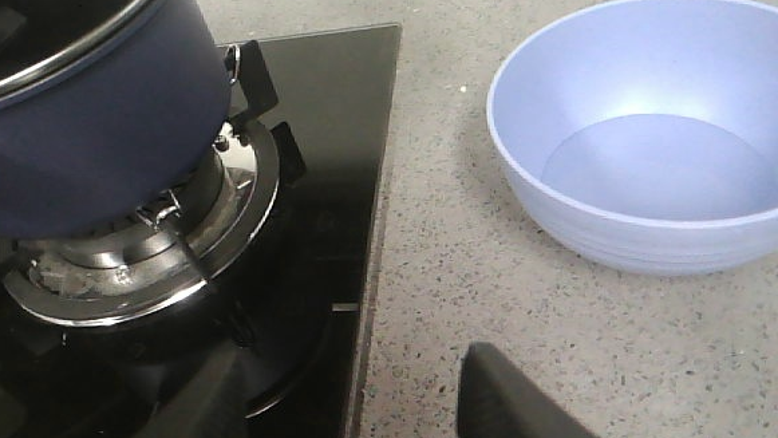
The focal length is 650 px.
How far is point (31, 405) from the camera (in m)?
0.328
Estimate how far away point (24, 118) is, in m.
0.265
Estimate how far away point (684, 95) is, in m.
0.344
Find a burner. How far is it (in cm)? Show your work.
Position in the image: (137, 265)
Edges: (22, 306), (279, 173)
Size in the image = √((279 − 22)² + (306 − 173)²) = 289 px
Actual size ≈ 16.1 cm
Depth = focal length × actual size ÷ size in the image = 650 × 16.1 ÷ 289 = 36.2 cm
